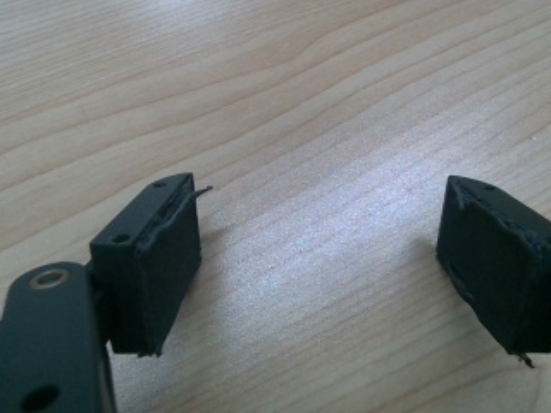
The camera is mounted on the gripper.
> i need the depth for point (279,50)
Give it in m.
Depth: 0.140 m.
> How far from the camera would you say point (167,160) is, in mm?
The camera is 120 mm from point (167,160).
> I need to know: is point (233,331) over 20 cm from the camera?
No
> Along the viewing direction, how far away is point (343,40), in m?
It's roughly 0.142 m from the lens.
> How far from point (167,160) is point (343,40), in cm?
8.1 cm or so.
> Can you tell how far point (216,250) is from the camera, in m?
About 0.107 m from the camera.
